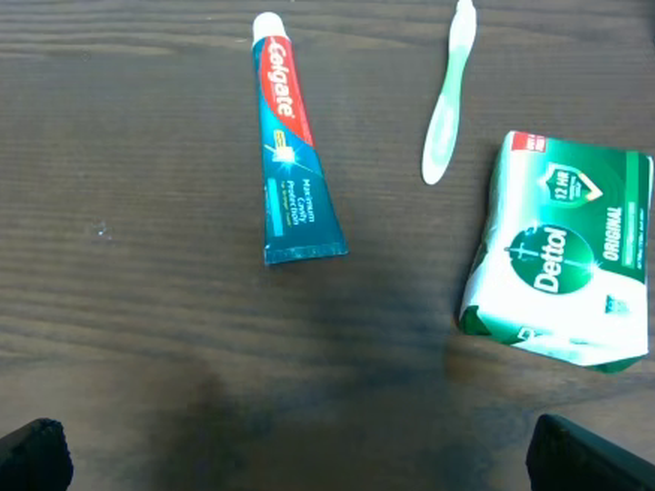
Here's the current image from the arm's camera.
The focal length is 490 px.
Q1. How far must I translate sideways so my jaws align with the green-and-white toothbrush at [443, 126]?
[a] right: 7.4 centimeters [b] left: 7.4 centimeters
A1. a

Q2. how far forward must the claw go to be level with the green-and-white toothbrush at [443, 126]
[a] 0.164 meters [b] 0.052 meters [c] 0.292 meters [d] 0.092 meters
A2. a

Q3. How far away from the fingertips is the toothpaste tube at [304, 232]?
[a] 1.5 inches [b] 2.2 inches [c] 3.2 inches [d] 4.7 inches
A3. d

